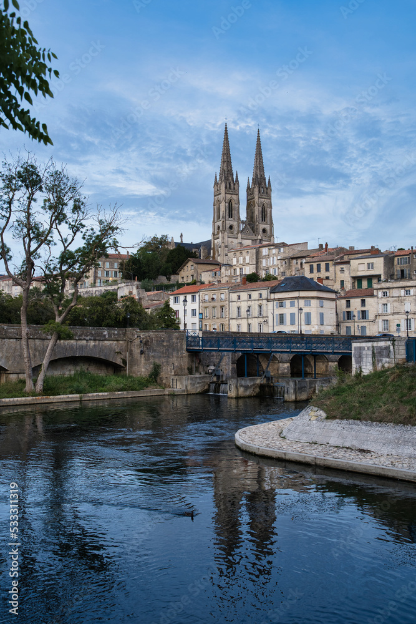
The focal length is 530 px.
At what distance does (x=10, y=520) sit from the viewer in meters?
12.0

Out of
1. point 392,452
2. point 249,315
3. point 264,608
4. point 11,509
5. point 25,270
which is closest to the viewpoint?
point 264,608

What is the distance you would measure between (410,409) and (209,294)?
5761 cm

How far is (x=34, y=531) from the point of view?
11336 millimetres

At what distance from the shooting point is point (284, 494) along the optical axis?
13.6 m

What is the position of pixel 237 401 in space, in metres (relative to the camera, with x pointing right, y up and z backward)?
(2.07, -6.20, -36.44)

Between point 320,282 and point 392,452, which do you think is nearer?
point 392,452

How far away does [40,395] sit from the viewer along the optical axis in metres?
33.1

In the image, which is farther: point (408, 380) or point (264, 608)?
point (408, 380)

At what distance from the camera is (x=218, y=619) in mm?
8102

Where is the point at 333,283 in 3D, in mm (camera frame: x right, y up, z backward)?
(17107, 3873, -71812)

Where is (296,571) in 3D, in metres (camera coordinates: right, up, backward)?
(1.61, -4.71, -9.55)

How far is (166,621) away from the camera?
26.6ft

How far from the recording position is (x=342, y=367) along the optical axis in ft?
171

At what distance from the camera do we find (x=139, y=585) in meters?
9.09

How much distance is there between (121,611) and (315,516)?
213 inches

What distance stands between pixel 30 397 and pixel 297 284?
124 ft

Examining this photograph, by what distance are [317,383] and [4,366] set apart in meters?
21.9

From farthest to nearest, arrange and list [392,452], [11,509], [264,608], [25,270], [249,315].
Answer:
[249,315] → [25,270] → [392,452] → [11,509] → [264,608]

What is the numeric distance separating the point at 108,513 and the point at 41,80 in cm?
985

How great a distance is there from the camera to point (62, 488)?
47.6 feet

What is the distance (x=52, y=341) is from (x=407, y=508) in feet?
87.4
